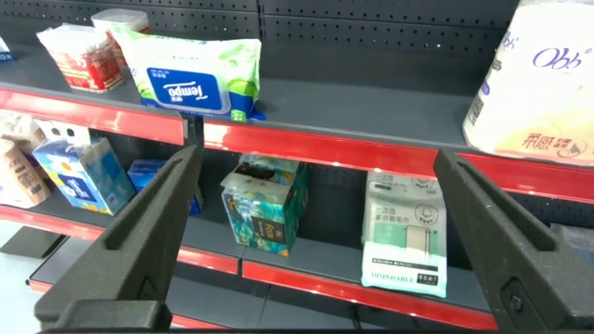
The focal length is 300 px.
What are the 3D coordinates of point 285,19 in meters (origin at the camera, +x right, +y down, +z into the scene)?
(-0.018, -0.288, 0.570)

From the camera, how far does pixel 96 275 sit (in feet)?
0.240

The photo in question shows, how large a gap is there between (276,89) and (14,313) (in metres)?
1.264

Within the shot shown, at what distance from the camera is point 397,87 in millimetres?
478

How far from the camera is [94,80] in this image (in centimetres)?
44.1

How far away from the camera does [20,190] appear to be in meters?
0.746

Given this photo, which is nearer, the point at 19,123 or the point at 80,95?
the point at 80,95

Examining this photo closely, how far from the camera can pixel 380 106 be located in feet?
1.439

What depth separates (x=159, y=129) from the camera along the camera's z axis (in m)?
0.421

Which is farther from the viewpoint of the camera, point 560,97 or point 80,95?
point 80,95

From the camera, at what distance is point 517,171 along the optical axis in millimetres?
359

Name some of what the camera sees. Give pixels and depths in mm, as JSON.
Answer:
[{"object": "teal box", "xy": [264, 209], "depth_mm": 567}, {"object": "white pouch", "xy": [403, 231], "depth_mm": 629}]

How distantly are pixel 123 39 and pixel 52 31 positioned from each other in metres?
0.164

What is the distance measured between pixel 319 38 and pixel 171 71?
12.61 inches

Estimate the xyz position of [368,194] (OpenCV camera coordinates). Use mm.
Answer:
(158, 46, 665)

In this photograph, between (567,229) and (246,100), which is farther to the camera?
(567,229)

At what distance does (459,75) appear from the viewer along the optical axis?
50.5cm

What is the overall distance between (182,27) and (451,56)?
52.3 centimetres
